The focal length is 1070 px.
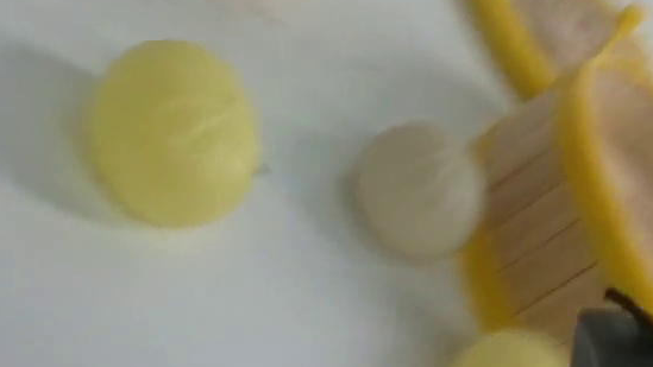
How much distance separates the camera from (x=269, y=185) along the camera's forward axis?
0.358 meters

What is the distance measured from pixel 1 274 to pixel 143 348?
4.2cm

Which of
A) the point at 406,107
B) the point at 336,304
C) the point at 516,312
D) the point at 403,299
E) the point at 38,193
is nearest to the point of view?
the point at 38,193

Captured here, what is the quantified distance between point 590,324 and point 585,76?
1.177ft

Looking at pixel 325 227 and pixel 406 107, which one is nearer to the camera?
pixel 325 227

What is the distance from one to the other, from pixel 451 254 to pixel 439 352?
0.120 feet

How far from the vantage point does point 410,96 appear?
48.0cm

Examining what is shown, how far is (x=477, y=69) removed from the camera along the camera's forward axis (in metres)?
0.558

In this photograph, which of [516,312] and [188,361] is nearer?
[188,361]

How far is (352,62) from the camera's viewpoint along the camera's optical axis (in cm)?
45.5

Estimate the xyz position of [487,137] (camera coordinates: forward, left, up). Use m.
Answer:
(0.481, -0.072, 0.021)

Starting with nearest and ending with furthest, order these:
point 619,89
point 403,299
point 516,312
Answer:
point 403,299, point 516,312, point 619,89

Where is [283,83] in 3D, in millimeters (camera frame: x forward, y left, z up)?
(402, 16, 38)

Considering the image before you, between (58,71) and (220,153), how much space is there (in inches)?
2.33

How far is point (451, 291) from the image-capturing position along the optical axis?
1.356 feet

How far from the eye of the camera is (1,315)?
0.816 ft

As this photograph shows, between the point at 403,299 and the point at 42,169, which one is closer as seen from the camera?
the point at 42,169

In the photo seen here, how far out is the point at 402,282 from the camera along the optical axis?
0.389 m

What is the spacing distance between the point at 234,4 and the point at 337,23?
0.223ft

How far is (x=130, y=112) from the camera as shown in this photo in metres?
0.283

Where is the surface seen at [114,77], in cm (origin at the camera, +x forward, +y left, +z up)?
(28.9, 5.7, 2.9)

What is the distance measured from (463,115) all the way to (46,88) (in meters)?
0.253

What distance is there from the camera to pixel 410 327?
0.378 metres
